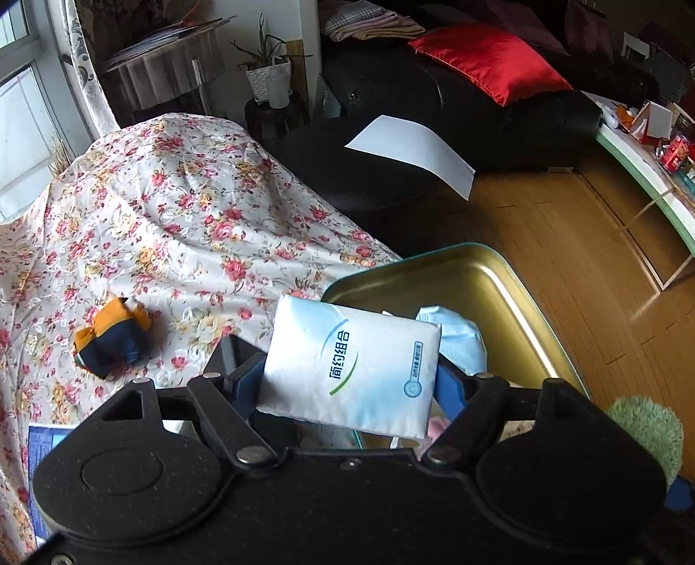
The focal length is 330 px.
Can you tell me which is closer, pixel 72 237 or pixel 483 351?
pixel 483 351

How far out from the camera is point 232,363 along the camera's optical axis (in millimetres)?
193

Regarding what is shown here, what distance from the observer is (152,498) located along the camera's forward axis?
0.133 feet

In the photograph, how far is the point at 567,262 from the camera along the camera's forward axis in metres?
0.770

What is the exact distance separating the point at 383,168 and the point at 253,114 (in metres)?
0.529

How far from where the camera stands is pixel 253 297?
28.4cm

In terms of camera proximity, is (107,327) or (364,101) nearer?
(107,327)

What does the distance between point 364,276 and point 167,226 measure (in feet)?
0.820

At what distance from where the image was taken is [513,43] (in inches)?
28.00

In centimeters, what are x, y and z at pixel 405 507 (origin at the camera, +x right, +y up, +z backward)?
(1.0, -3.9, -4.6)

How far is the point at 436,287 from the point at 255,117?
2.606ft

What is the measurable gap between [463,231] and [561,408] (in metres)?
0.812

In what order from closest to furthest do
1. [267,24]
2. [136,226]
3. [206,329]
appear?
[206,329], [136,226], [267,24]

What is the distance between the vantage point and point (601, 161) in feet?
3.502

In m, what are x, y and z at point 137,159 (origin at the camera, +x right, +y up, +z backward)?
(-0.320, 0.187, -0.388)

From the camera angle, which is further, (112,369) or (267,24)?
(267,24)

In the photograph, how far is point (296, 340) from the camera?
11.6 centimetres

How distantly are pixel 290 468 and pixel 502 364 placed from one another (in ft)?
0.853

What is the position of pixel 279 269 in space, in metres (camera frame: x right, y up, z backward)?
(-0.066, 0.013, -0.298)

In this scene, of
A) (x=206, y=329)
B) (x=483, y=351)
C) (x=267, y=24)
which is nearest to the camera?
(x=483, y=351)

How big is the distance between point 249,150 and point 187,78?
0.349 meters

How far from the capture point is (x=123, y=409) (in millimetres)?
70

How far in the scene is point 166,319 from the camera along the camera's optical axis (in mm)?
274
